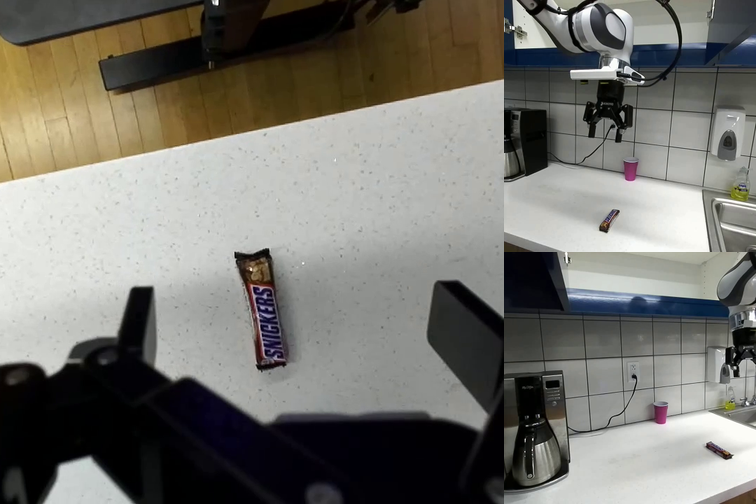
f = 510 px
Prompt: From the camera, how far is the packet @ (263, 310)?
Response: Around 19.1 inches.

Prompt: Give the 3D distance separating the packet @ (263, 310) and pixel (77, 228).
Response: Around 7.6 inches.

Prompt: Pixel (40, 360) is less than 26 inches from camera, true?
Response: Yes.

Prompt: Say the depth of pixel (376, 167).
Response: Around 19.4 inches.

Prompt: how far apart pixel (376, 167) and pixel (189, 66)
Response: Around 32.9 inches.

